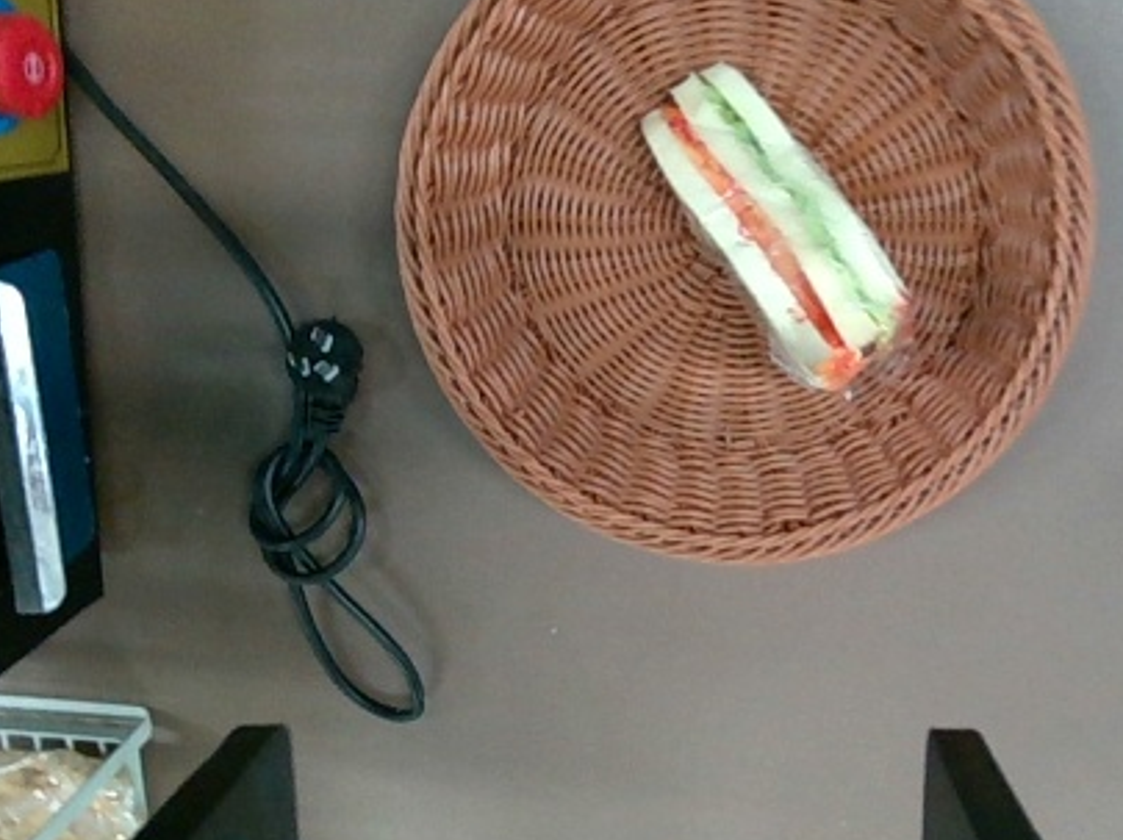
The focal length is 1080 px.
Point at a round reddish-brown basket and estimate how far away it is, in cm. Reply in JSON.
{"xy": [594, 345], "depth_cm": 51.4}
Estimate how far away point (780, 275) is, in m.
0.403
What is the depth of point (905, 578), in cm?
55.3
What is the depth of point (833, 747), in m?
0.587
